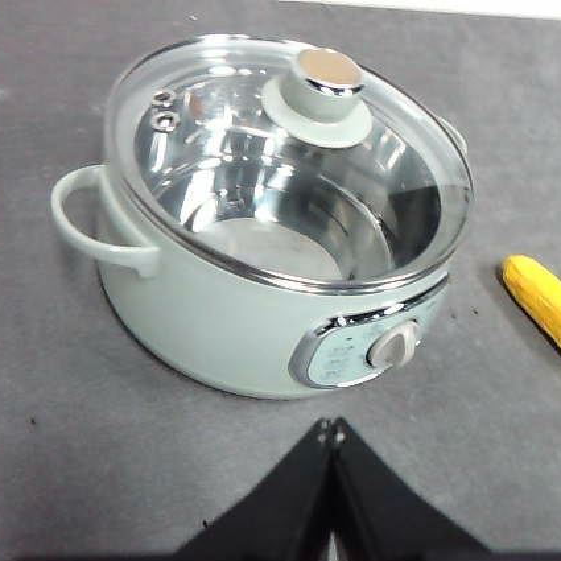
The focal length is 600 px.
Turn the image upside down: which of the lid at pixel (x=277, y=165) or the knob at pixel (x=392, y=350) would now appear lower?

The lid.

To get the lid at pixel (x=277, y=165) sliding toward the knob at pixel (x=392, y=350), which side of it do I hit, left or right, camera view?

Left.

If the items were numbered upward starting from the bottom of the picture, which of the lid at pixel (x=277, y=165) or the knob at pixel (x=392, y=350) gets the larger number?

The lid.

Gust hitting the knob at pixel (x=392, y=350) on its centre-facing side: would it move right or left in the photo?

Right.

